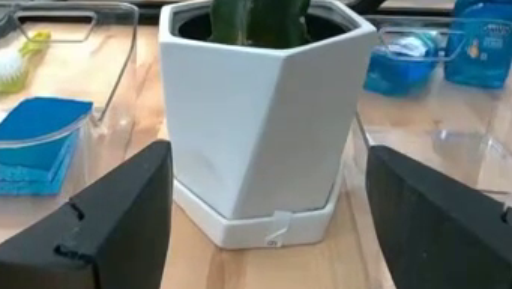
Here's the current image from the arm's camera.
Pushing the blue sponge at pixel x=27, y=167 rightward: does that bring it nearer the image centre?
Yes
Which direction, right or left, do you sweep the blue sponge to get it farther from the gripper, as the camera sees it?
Left
